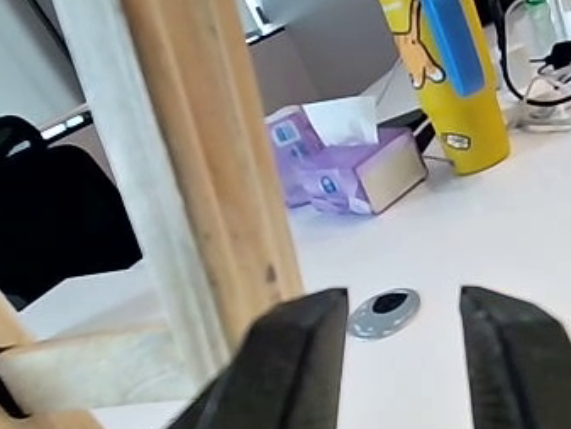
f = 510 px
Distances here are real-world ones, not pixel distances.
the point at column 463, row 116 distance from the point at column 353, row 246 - 17 cm
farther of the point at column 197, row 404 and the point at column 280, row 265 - the point at column 280, row 265
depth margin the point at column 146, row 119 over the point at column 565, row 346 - 4 cm
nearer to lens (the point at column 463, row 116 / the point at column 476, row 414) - the point at column 476, row 414
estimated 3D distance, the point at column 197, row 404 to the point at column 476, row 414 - 4 cm
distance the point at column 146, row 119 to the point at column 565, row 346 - 9 cm
